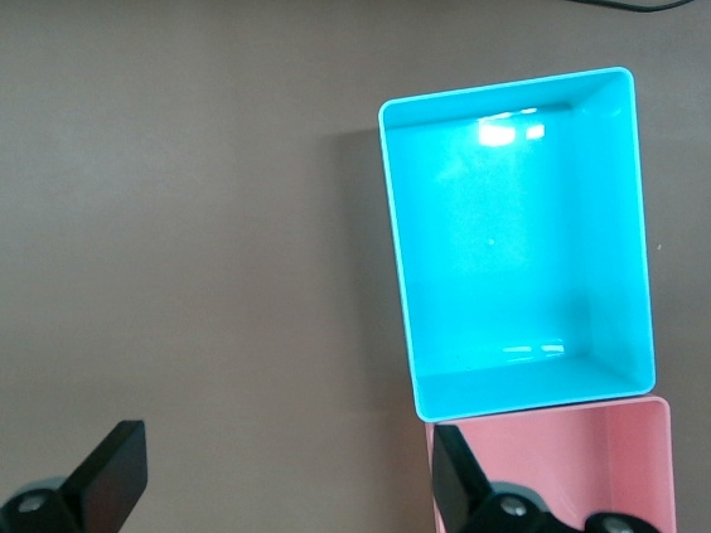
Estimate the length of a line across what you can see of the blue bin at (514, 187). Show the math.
True span ≈ 24.8 cm
Edge pixels: (397, 260), (642, 229)
Span in the image = √((642 − 397)² + (260 − 229)²) = 247 px
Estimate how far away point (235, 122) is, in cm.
56.2
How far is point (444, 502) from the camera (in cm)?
13.3
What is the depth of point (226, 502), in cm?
60.7
